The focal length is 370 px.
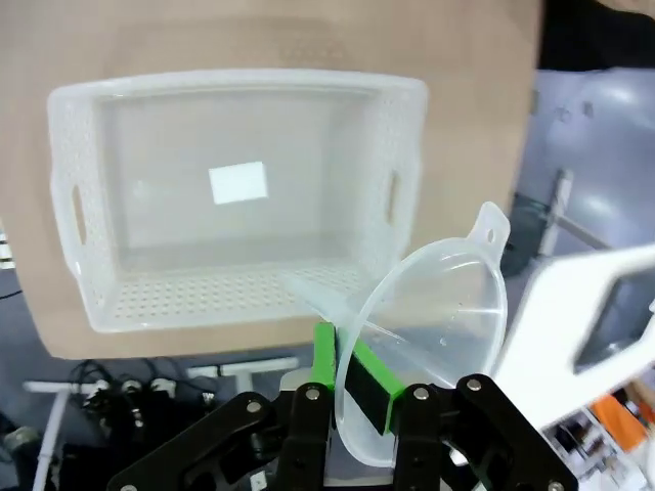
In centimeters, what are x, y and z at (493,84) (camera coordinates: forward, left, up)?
(35.4, -18.2, 18.6)

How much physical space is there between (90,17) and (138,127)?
118 mm

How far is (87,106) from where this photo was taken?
25.8 centimetres

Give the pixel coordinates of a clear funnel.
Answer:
(440, 308)

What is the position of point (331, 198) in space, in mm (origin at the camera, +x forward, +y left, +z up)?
(372, -2, 54)

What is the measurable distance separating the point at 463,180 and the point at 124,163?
35.7cm

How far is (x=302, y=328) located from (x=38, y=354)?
62.38 inches

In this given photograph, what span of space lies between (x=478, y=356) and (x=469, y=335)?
0.54 inches

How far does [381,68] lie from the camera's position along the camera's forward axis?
0.321 metres

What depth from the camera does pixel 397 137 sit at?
0.999 feet

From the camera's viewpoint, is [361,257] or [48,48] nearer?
[48,48]

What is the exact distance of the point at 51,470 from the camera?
1386 millimetres

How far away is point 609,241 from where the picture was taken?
185.9 cm

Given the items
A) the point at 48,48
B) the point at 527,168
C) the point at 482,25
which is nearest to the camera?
the point at 48,48

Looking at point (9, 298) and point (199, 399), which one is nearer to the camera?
point (9, 298)

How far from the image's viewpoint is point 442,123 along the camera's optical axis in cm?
36.2

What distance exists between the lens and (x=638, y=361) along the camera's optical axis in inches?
36.09

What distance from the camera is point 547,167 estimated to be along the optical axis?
1461 millimetres
